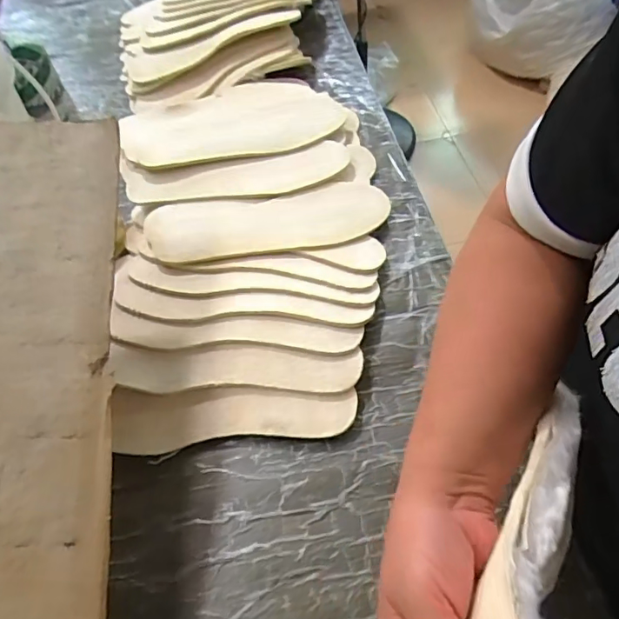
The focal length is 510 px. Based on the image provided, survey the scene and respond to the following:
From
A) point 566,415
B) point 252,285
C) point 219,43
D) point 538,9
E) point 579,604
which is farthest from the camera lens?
point 538,9

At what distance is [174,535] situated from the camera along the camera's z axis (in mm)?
439

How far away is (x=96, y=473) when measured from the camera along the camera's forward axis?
13.80 inches

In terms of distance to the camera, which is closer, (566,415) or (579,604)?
(566,415)

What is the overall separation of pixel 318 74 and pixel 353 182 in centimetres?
26.4

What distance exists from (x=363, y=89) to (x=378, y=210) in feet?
0.90

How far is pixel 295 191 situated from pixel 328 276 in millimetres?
128

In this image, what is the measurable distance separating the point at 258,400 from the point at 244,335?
6.6 centimetres

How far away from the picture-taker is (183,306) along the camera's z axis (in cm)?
52.6

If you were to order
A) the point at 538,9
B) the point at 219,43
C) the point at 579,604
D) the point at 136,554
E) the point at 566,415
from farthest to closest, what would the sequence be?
the point at 538,9 → the point at 219,43 → the point at 136,554 → the point at 579,604 → the point at 566,415

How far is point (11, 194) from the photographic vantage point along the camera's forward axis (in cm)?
42.2

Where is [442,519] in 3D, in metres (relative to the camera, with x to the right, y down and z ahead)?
(0.073, 0.115, 0.282)

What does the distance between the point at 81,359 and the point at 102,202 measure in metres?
0.14

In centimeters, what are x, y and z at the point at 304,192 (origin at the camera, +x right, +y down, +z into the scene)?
(-0.6, -13.9, 60.9)

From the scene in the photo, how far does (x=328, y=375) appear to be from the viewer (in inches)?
19.03

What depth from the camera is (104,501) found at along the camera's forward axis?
347 millimetres

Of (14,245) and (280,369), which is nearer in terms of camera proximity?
(14,245)

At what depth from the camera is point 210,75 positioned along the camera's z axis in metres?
0.73

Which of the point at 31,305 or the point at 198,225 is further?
the point at 198,225

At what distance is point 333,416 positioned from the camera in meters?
0.47

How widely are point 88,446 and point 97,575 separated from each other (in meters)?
0.08

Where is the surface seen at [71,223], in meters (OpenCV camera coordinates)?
(-0.193, -0.070, 0.418)

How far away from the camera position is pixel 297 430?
0.47 m
